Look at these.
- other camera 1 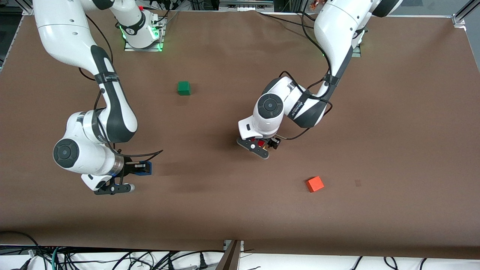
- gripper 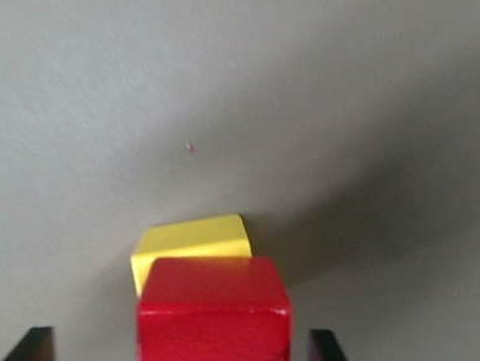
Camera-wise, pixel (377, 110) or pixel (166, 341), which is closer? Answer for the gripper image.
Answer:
pixel (166, 341)
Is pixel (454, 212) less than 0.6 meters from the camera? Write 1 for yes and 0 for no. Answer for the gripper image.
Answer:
1
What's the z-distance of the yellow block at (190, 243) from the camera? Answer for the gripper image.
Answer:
about 0.209 meters
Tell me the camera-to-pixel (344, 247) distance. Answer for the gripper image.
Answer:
about 0.252 meters
